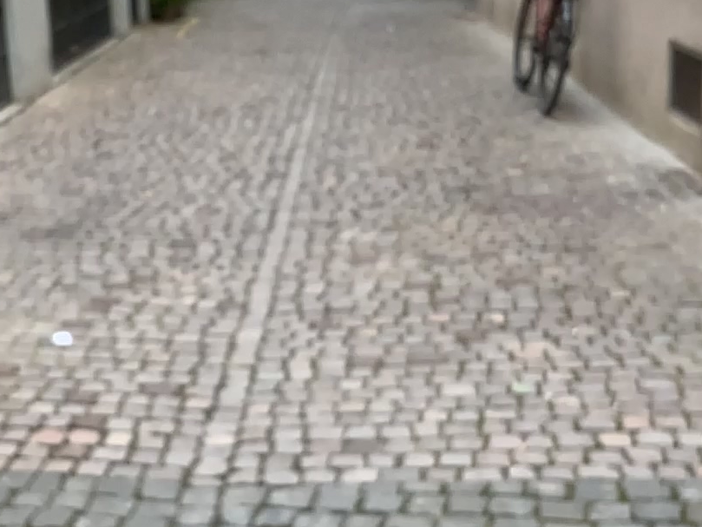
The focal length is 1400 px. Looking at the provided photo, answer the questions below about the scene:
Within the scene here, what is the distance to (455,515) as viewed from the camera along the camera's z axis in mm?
3354

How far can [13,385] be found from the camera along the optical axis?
4228mm

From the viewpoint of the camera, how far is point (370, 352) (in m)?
4.51

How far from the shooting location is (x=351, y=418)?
3985mm

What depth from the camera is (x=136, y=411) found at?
159 inches
